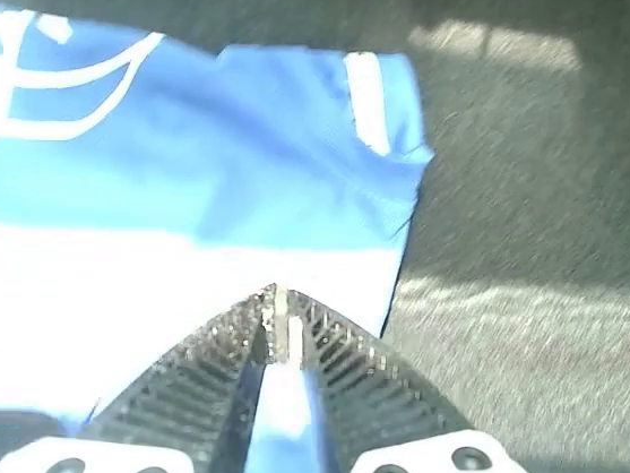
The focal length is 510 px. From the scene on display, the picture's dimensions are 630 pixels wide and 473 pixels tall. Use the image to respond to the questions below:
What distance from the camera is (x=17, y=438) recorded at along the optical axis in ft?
0.761

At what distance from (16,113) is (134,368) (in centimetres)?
12.5

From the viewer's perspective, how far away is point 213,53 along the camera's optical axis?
0.233 metres

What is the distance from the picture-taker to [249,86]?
0.235 meters

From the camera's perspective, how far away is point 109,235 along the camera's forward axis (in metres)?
0.231

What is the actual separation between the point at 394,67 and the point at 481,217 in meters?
0.083

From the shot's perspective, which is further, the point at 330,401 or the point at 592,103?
the point at 592,103

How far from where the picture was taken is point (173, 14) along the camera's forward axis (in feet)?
0.755

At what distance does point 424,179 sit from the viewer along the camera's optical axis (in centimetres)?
24.5

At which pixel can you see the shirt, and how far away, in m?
(175, 180), 0.232 m

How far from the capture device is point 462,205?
0.248 m

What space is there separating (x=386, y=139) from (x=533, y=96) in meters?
0.076

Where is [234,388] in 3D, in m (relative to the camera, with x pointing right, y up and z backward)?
(-0.015, -0.028, -0.097)

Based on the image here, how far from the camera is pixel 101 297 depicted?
23.2cm

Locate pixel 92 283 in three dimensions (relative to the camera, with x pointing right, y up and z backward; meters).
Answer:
(-0.100, -0.021, -0.231)

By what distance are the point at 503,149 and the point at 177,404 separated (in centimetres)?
20.8

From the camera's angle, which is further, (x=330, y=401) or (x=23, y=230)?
(x=23, y=230)
